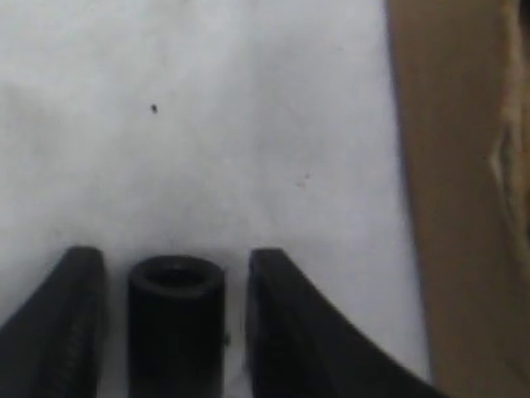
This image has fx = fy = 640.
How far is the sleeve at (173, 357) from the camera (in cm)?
11.3
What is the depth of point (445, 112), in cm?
10.8
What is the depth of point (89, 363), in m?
0.101
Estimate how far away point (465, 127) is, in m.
0.103
